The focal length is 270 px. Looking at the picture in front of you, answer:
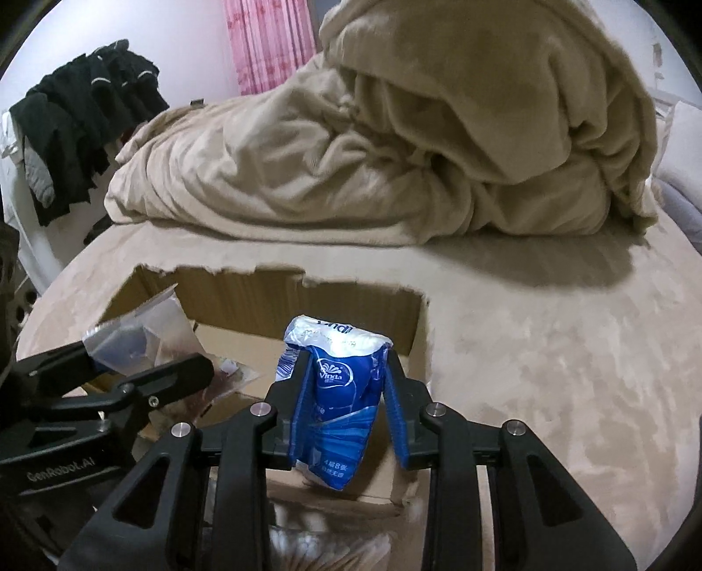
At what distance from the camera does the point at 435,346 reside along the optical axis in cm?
20.4

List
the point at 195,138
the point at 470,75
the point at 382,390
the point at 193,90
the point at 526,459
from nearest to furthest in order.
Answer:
the point at 526,459
the point at 382,390
the point at 470,75
the point at 195,138
the point at 193,90

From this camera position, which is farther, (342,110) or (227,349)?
(342,110)

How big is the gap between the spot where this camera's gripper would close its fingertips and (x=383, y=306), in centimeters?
5.4

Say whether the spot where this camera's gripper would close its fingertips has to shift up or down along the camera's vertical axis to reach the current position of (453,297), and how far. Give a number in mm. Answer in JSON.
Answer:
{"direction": "up", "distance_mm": 28}

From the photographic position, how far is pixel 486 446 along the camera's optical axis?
0.203 feet

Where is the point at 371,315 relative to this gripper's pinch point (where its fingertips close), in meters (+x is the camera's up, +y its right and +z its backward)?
(0.018, 0.015, -0.049)

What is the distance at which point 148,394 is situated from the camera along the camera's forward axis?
84 mm

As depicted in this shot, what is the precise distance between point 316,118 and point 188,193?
255 mm

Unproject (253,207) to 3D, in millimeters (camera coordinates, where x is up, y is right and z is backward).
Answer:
(107, -124, -335)

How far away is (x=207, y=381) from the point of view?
0.116 m

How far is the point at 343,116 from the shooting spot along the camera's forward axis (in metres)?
0.282

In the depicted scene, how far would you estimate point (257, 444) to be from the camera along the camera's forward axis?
6.4cm

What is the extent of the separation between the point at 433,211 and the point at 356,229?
3.74 inches

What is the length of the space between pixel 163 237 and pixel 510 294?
548 mm

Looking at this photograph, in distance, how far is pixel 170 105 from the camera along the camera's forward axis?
154.8 centimetres

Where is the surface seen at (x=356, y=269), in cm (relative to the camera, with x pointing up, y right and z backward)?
(1.9, 1.0, -28.7)

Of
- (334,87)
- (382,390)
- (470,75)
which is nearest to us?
(382,390)

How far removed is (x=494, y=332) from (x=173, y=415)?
24.3 cm

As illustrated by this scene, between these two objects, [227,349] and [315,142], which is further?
[315,142]

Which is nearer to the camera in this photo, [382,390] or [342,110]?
[382,390]

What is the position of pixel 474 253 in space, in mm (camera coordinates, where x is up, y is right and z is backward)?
(40, 147, -287)

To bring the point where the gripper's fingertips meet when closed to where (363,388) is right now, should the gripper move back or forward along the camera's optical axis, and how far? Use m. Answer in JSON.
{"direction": "back", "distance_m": 0.022}

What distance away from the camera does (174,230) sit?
43.0cm

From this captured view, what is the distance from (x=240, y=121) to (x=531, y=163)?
1.200 feet

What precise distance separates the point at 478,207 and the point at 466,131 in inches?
3.60

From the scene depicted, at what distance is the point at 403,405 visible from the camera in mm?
81
